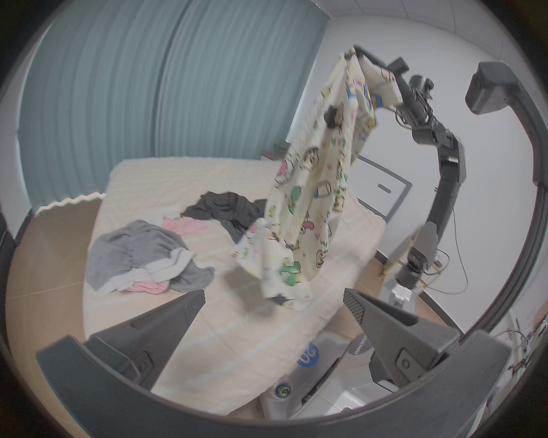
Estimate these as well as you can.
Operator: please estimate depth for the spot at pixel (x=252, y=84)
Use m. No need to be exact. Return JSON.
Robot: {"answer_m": 1.3}
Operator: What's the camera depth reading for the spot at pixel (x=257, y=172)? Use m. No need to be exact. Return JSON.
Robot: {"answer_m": 1.2}
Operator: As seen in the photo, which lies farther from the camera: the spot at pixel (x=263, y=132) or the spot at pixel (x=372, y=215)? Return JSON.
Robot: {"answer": "spot at pixel (x=263, y=132)"}
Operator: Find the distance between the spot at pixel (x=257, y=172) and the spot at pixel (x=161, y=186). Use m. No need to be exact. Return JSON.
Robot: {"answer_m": 0.8}
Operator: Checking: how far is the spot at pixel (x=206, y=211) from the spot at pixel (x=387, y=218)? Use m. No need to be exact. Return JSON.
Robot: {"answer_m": 1.6}
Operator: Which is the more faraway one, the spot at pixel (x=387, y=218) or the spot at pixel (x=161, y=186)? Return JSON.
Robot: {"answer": "spot at pixel (x=387, y=218)"}
